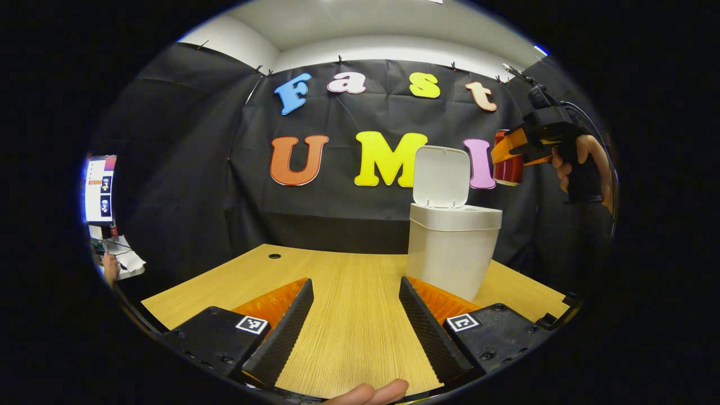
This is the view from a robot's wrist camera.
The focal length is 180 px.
the point at (392, 243) z distance from camera:
0.770 metres.
farther object (the point at (304, 228) | the wooden worktop at (337, 281)):
The point at (304, 228).
farther of the point at (286, 144) and the point at (471, 286):
The point at (286, 144).
the point at (248, 256) camera range:
0.572 metres.
